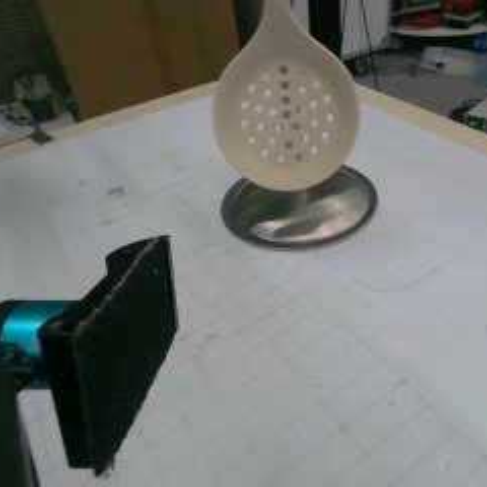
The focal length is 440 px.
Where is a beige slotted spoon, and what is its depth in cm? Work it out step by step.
Location: (285, 110)
Edges: (238, 56), (335, 171)
Apparent size = sqrt((335 - 238)**2 + (171 - 56)**2) = 150 px
Physical size ~ 11.5 cm
Depth = focal length * physical size / apparent size = 440 * 11.5 / 150 = 33.7 cm
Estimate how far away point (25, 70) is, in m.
2.207
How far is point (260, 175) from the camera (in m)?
0.366
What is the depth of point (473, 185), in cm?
41.9
